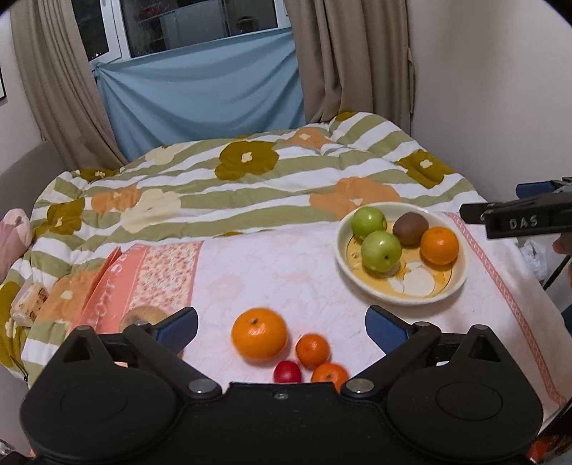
Tell me the distance from the viewpoint to point (x=371, y=326).
130 millimetres
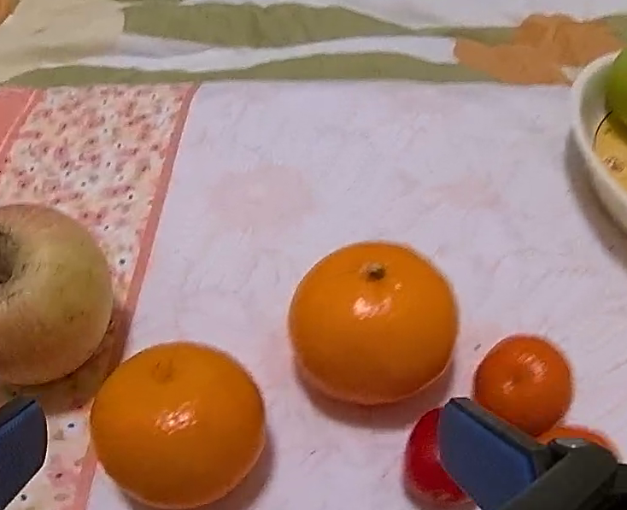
Tell me the distance from the viewpoint to point (x=254, y=38).
768 millimetres
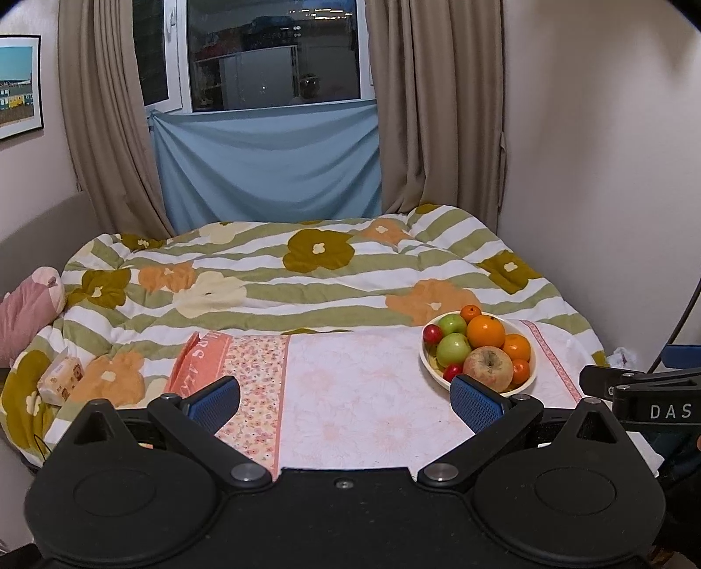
Tell me the distance from the viewpoint to point (x=589, y=183).
860 millimetres
